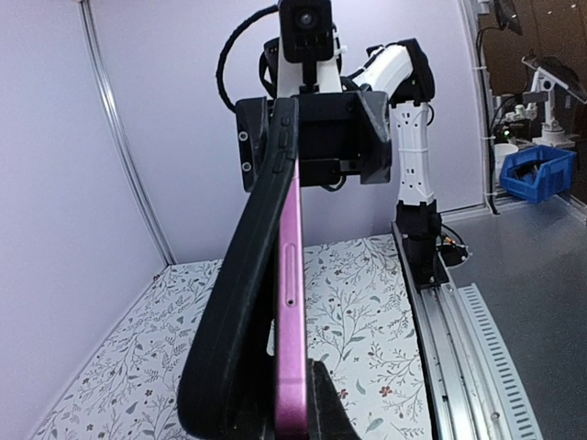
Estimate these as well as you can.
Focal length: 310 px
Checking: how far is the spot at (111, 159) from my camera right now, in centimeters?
The camera is 83.0 cm from the spot at (111, 159).
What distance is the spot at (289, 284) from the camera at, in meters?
Somewhere near 0.079 m.
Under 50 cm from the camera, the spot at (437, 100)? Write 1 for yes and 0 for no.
0
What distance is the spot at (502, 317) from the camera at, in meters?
0.424 m or so.
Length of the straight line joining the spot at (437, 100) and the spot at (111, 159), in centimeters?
Roughly 93.0 cm in a straight line.
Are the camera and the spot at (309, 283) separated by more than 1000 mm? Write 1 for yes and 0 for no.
0
